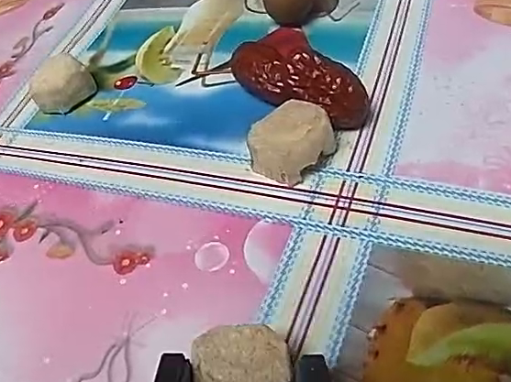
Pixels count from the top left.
### teleop here, will the pale chunk at 292,140 fit between the pads at 60 millimeters open?
Options: No | Yes
Yes

